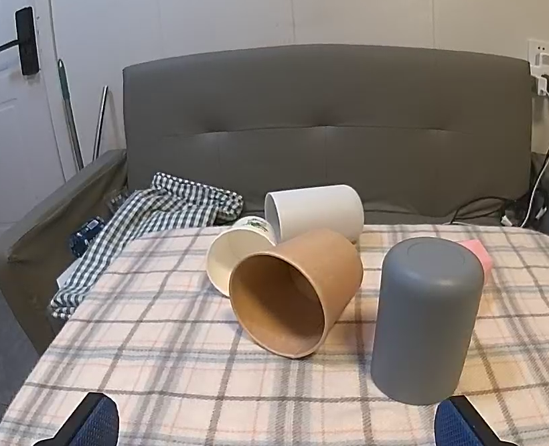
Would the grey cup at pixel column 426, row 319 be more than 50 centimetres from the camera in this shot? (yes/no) no
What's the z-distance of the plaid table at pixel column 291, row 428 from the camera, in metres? roughly 0.244 metres
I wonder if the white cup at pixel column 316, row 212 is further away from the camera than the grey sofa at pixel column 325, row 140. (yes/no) no
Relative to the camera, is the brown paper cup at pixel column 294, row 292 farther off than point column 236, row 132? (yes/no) no
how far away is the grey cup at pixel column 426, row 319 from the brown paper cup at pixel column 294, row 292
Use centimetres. roughly 15.1 centimetres
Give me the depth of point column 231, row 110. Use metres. roughly 1.071 metres
